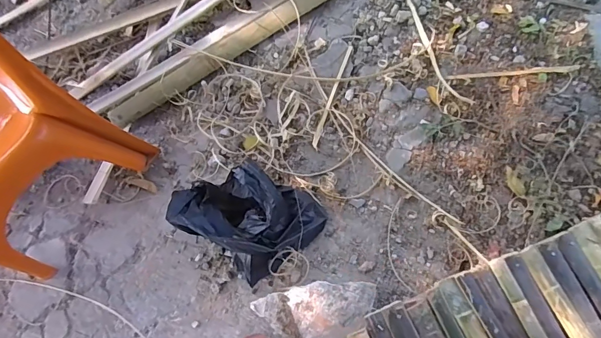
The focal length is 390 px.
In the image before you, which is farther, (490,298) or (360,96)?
(360,96)

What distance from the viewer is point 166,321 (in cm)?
65.2

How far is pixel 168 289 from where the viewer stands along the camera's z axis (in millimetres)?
670

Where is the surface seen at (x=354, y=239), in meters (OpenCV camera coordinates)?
(0.094, 0.121, 0.672)

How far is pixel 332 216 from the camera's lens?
0.689 m

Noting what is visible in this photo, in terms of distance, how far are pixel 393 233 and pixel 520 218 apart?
0.214 m

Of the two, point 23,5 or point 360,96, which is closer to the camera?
point 360,96

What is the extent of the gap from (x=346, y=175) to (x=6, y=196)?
1.749 ft

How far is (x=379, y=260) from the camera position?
0.655 meters

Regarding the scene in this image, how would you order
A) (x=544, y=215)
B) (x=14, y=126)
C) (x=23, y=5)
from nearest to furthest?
1. (x=14, y=126)
2. (x=544, y=215)
3. (x=23, y=5)

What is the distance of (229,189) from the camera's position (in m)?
0.672

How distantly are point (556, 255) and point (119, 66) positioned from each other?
2.891 feet

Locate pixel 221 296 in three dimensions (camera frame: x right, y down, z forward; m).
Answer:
(-0.134, 0.215, 0.658)

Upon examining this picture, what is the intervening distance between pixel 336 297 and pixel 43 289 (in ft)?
1.691

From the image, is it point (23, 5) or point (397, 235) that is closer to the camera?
point (397, 235)

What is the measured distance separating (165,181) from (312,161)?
0.941ft

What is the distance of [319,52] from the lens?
763 mm

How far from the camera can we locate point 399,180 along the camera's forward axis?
2.282ft

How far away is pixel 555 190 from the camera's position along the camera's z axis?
66.0cm

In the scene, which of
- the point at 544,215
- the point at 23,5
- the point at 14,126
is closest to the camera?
the point at 14,126

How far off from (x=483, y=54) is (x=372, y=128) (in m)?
0.249

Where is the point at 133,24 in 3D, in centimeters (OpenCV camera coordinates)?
(-36.6, -31.5, 85.3)

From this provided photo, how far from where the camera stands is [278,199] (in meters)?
0.615
